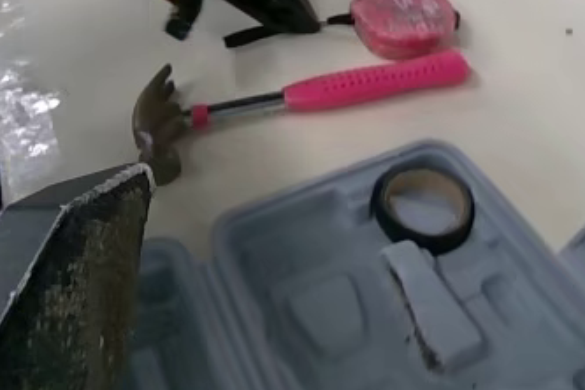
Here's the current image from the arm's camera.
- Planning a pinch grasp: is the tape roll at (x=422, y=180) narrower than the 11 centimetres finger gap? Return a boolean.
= true
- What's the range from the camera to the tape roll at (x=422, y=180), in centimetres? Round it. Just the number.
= 31
